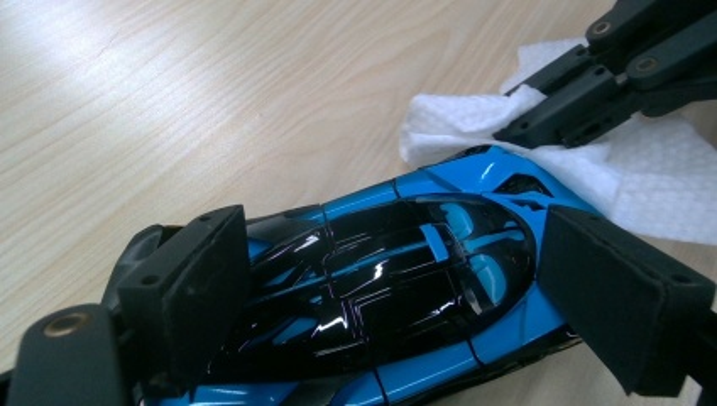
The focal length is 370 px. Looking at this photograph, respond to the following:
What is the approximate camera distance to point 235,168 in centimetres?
16.2

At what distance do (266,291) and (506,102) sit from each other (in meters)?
0.106

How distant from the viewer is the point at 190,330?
0.065 meters

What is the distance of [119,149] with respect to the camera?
0.568 ft

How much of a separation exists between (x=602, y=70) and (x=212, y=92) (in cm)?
17.3

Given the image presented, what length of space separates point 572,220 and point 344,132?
0.111m

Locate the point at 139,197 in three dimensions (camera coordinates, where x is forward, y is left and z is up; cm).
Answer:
(15.7, 9.4, 0.3)

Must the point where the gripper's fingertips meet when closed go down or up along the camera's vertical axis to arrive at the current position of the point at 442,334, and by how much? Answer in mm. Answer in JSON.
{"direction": "down", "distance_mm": 22}

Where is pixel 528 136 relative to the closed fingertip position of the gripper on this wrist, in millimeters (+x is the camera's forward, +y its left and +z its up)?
(13, -49, 31)

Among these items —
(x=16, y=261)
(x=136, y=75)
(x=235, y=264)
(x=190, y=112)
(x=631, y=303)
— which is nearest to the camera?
(x=631, y=303)

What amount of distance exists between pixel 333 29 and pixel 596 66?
145 mm

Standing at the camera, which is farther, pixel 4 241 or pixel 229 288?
pixel 4 241

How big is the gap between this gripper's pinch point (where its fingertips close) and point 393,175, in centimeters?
4.5

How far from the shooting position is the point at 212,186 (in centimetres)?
15.7

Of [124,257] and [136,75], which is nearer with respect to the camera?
[124,257]

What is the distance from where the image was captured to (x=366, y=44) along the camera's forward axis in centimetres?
20.5

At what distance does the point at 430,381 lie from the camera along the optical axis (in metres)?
0.081

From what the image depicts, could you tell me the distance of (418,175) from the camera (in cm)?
11.1

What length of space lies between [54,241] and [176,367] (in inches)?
5.05

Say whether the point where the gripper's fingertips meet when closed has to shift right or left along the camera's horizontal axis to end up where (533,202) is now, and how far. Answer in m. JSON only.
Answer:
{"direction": "right", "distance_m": 0.040}

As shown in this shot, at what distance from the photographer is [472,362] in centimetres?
8.3

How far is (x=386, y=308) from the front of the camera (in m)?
0.083

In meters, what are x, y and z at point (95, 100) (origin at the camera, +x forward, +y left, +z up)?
(0.195, 0.141, 0.055)

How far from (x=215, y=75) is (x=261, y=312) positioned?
0.159 m

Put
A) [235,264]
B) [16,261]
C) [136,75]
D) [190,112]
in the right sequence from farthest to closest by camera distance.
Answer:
[136,75], [190,112], [16,261], [235,264]

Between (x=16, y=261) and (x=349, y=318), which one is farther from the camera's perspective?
(x=16, y=261)

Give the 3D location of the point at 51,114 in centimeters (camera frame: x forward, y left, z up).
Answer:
(19.1, 16.1, 4.7)
